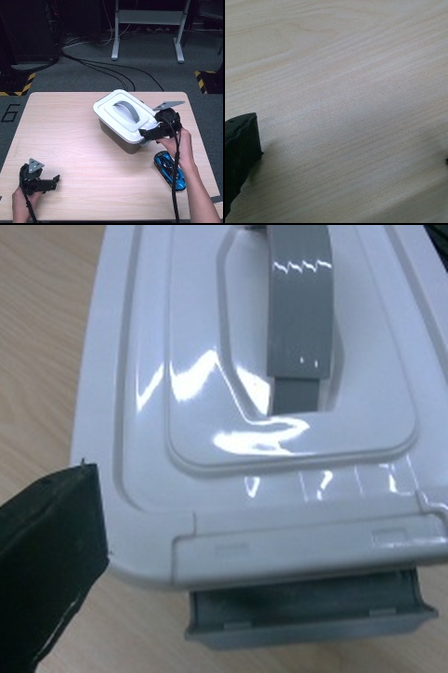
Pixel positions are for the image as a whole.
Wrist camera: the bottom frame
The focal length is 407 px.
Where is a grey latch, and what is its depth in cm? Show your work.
Location: (308, 612)
Edge pixels: (189, 624), (423, 598)
Size in the image = sqrt((423 - 189)^2 + (624 - 598)^2) = 235 px
True size ≈ 8.8 cm
Depth = focal length * true size / size in the image = 407 * 8.8 / 235 = 15.2 cm
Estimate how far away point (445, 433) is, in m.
0.158
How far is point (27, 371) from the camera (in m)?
0.342
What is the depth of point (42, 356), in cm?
35.0
